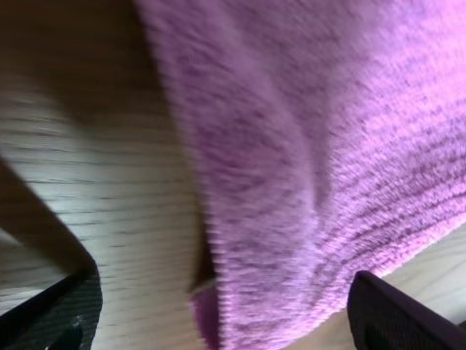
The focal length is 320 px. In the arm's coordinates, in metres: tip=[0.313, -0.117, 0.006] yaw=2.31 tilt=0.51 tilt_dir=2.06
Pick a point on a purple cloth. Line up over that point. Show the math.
Purple cloth: pixel (349, 101)
Where the gripper would land: (193, 246)
Offset right in the picture ≈ 0.056 m
Offset up in the picture ≈ 0.045 m
Picture right, in the arm's axes = (cos(yaw), sin(yaw)) = (cos(2.31), sin(2.31)) = (-0.674, 0.739)
Picture up, in the arm's axes = (-sin(yaw), cos(yaw)) = (-0.739, -0.674)
Move = offset right × picture right + offset up × picture up = 0.056 × (-0.674, 0.739) + 0.045 × (-0.739, -0.674) = (-0.071, 0.011) m
Goal = tip + move = (0.313, -0.117) + (-0.071, 0.011) = (0.242, -0.106) m
Distance to move = √((-0.071)² + 0.011²) = 0.072 m
Already lined up (within 0.02 m)? 0.072 ≥ 0.02, so no
